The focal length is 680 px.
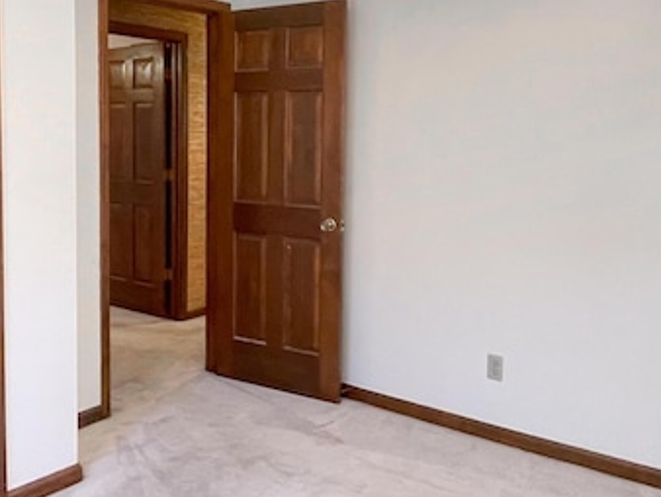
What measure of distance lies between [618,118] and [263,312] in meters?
2.07

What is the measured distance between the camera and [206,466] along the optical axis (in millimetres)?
2992

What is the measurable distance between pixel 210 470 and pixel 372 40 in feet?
7.35

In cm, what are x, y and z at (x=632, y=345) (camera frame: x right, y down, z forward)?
(123, 38, 306)

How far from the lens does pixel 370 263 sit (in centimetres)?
374

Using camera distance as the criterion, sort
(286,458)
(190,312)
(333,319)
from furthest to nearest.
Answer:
1. (190,312)
2. (333,319)
3. (286,458)

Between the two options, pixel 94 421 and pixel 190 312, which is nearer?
pixel 94 421

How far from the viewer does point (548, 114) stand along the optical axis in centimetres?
313

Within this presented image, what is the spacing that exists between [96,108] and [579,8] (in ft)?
7.45

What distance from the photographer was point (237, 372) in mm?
4071

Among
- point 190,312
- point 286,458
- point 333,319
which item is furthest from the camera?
point 190,312

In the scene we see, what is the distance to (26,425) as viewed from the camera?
2567mm

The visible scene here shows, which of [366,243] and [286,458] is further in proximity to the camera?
[366,243]

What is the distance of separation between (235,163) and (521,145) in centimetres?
158

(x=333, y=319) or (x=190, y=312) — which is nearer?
(x=333, y=319)

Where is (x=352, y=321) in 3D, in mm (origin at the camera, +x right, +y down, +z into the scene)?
(109, 387, 3835)

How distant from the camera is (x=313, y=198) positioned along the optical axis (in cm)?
367

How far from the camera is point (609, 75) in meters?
2.97

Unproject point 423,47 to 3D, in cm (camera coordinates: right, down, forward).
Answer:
(46, -101, 341)

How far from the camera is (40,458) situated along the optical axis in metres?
2.63

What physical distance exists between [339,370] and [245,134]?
140 cm

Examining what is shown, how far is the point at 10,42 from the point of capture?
2305mm

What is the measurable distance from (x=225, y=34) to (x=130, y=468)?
236 centimetres
